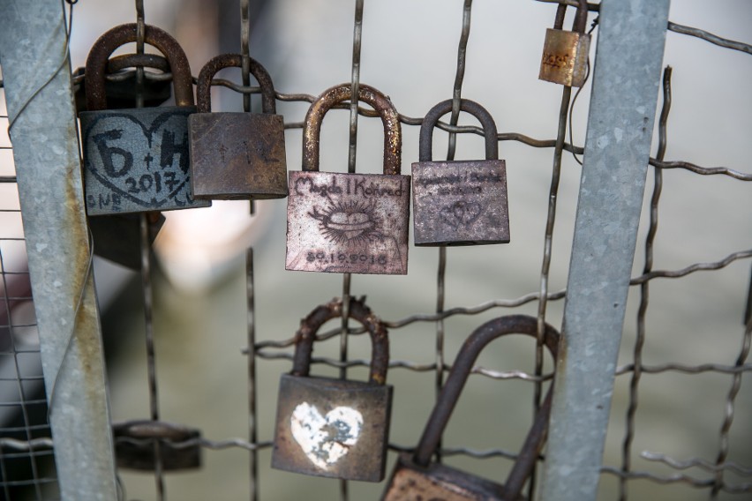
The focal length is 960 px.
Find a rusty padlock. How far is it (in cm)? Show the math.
Pixel: (136, 136)
Opposite edges: (134, 23), (138, 212)
Size in pixels = √((138 − 134)² + (212 − 23)²) = 189 px
True size ≈ 7.4 cm
Depth = focal length × true size / size in pixels = 960 × 7.4 / 189 = 37.6 cm
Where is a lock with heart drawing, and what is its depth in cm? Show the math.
Pixel: (334, 407)
Opposite edges: (327, 474), (351, 298)
Size in pixels = √((351 − 327)² + (474 − 298)²) = 178 px
True size ≈ 7.6 cm
Depth = focal length × true size / size in pixels = 960 × 7.6 / 178 = 41.0 cm
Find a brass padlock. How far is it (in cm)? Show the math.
Pixel: (349, 202)
Opposite edges: (343, 272), (361, 84)
Size in pixels = √((361 − 343)² + (272 − 84)²) = 189 px
True size ≈ 7.4 cm
Depth = focal length × true size / size in pixels = 960 × 7.4 / 189 = 37.6 cm
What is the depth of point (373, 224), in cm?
37.8
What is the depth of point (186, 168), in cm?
38.2
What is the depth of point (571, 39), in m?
0.36
